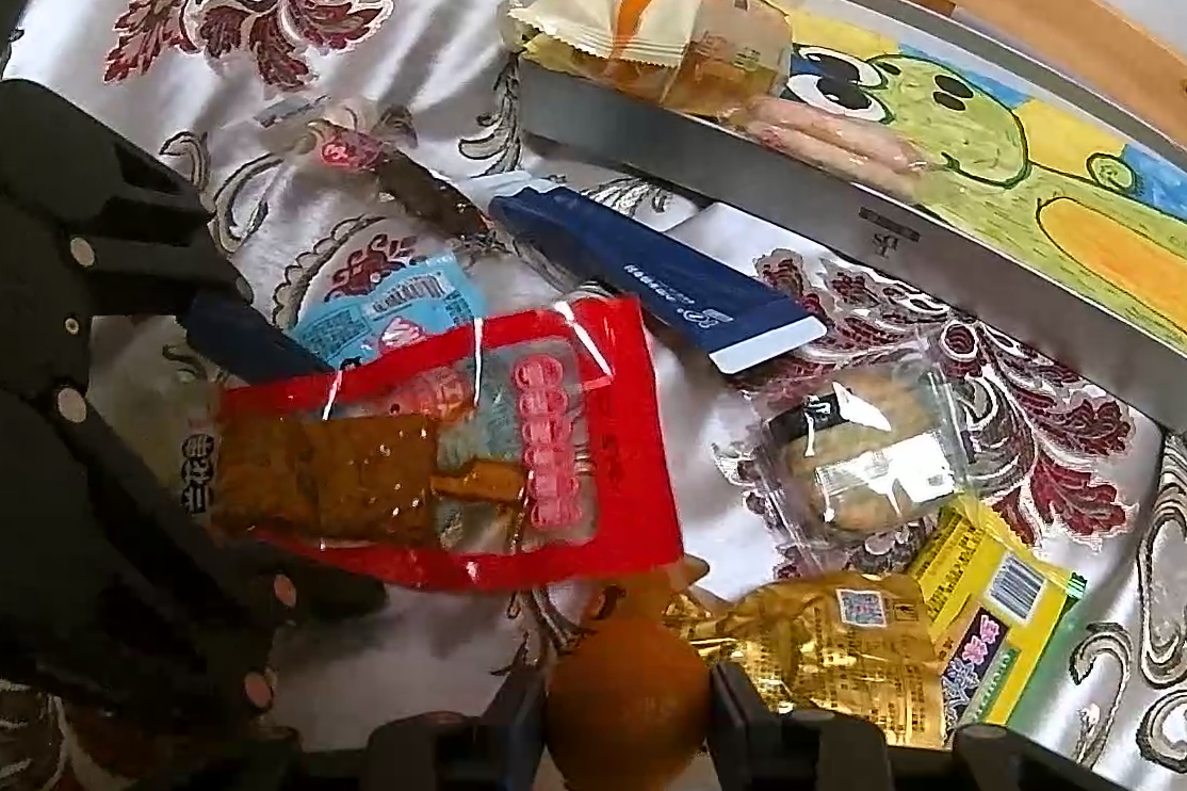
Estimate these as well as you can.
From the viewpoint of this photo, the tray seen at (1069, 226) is 0.33 m away.
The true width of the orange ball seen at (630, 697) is 0.03 m.
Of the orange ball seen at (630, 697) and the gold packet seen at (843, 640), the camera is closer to the orange ball.
